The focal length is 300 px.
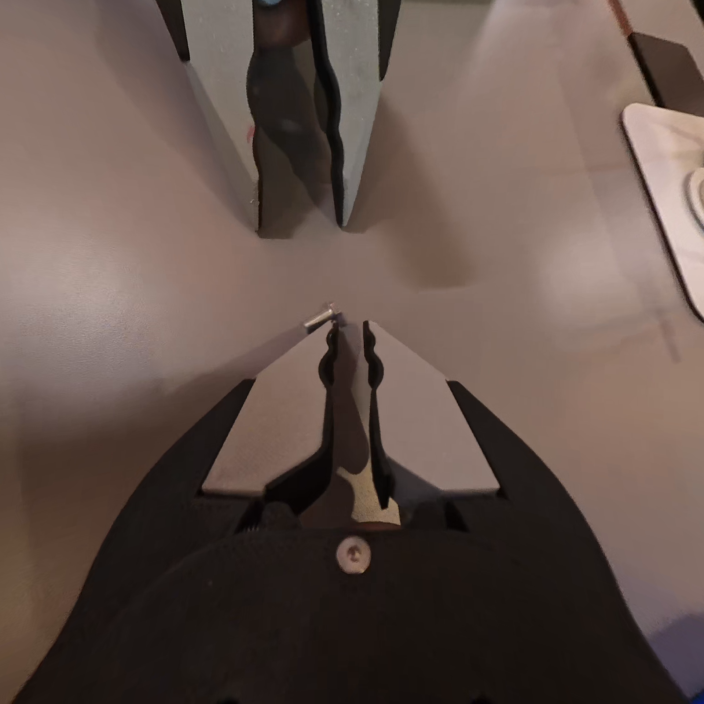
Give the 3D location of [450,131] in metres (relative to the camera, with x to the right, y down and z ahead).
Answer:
(0.072, -0.162, 0.217)

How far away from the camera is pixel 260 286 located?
154 millimetres

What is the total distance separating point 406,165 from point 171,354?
0.185 meters

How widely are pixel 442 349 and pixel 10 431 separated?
19.7 cm

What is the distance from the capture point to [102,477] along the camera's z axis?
11.9 cm

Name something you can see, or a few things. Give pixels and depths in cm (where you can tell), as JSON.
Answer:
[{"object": "small bolt", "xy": [319, 316]}, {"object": "tabletop", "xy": [114, 266], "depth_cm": 13.8}]

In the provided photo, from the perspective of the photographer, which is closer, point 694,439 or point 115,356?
point 115,356

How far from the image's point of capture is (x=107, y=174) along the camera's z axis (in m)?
0.146

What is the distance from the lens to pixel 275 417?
0.081m

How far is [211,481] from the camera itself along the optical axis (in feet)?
0.214

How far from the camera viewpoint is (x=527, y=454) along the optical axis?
0.072m

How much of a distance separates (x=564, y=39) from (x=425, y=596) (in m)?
0.459

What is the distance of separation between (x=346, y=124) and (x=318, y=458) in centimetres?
14.9

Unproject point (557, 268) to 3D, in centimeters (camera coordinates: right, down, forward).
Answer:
(14.9, -6.1, 21.4)

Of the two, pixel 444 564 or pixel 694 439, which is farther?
pixel 694 439

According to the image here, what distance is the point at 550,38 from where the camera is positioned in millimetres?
280

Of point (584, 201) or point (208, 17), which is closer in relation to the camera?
point (208, 17)

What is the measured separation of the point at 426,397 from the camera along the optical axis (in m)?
0.088
